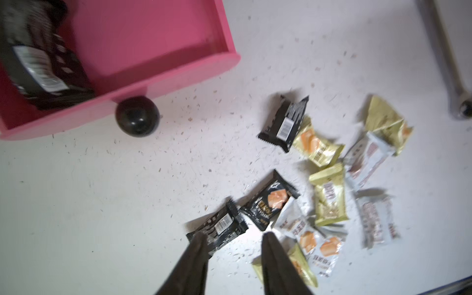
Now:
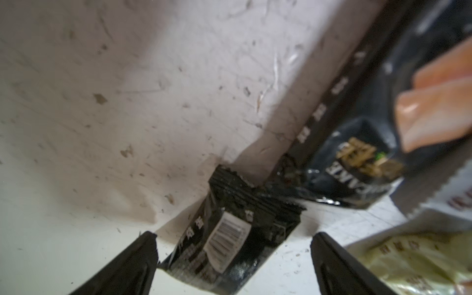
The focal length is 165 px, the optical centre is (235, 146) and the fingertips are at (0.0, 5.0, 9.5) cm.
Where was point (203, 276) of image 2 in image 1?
[211, 235]
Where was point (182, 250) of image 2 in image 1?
[204, 226]
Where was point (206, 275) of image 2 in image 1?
[212, 235]
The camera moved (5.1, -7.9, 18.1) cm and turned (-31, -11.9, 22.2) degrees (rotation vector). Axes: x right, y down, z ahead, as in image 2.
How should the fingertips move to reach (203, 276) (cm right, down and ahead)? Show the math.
Match in image 1: (211, 235)
Lens distortion: small
Corrected for the turn = (211, 235) rotated by (31, 11.9, -22.2) degrees = (261, 136)
Disparity in y = 136 − 276 = -140 px
Pixels from centre = 136 − 146 = -10 px
Depth = (focal length × move down − pixels from centre × move ahead) / disparity = (165 × (-7.9) − (-10) × 18.1) / (-140) = (-1303.5 − (-181)) / (-140) = -1122.5 / (-140) = 8.0 cm
Right of the camera ≈ -1.5 cm
Down from the camera ≈ 5.9 cm
From the fingertips = (right, down, depth) − fingertips = (-1.5, 5.9, 8.0) − (0.0, 5.0, 9.5) = (-1.5, 0.9, -1.5) cm
If I closed now, would that point be between the fingertips? yes
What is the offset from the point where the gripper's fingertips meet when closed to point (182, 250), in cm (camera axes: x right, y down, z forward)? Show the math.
Match in image 1: (204, 226)
Lens distortion: small
Corrected for the turn = (204, 226) rotated by (31, 11.9, -22.2) degrees = (253, 131)
Disparity in y = 131 − 250 = -119 px
Pixels from centre = 131 − 146 = -15 px
Depth = (focal length × move down − pixels from centre × move ahead) / disparity = (165 × (-7.9) − (-15) × 18.1) / (-119) = (-1303.5 − (-271.5)) / (-119) = -1032 / (-119) = 8.7 cm
Right of the camera ≈ -2.8 cm
Down from the camera ≈ 5.1 cm
From the fingertips = (right, down, depth) − fingertips = (-2.8, 5.1, 8.7) − (0.0, 5.0, 9.5) = (-2.8, 0.1, -0.8) cm
If I closed now, would that point be between the fingertips? maybe
